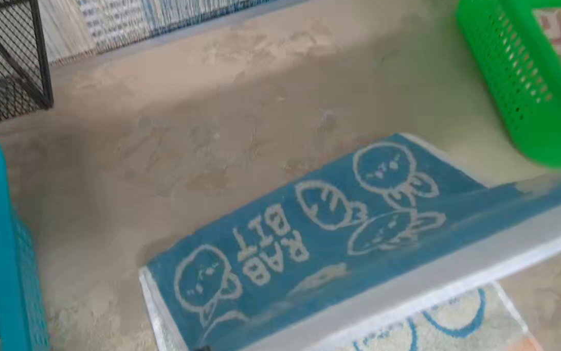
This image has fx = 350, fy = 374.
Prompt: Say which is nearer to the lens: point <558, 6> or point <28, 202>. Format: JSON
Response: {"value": "point <28, 202>"}

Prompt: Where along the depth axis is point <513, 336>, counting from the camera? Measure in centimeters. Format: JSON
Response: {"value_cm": 30.6}

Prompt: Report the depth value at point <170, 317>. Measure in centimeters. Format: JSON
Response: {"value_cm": 26.9}

